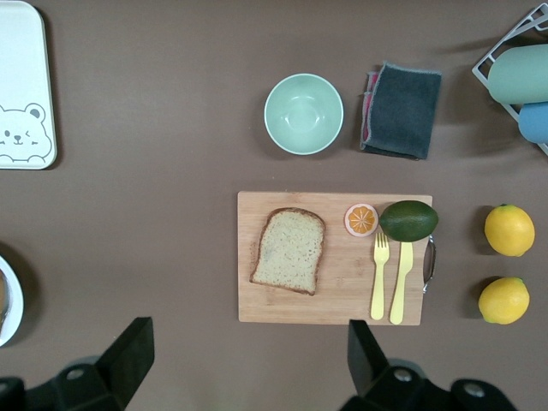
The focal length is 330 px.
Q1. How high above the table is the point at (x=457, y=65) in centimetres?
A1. 0.0 centimetres

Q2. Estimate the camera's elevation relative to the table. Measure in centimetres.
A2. 57.6 centimetres

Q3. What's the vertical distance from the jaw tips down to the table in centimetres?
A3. 42.4 centimetres

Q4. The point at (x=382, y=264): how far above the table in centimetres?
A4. 1.7 centimetres

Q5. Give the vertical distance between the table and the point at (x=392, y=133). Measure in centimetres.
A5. 2.7 centimetres

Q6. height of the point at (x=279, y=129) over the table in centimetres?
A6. 2.5 centimetres

